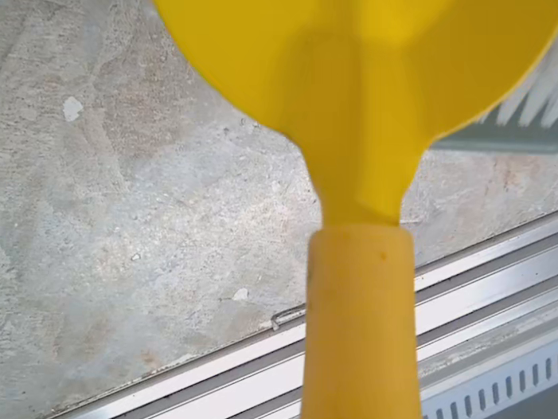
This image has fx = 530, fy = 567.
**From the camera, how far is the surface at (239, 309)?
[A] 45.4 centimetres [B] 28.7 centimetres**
[B]

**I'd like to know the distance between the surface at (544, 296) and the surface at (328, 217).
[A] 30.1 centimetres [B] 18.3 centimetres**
[A]

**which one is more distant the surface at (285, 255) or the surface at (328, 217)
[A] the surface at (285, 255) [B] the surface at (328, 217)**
[A]

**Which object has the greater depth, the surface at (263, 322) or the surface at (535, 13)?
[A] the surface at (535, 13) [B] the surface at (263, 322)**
[B]

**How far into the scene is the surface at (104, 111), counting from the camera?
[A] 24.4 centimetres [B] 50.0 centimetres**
[A]

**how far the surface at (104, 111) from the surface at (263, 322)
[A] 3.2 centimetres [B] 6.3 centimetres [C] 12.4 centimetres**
[C]

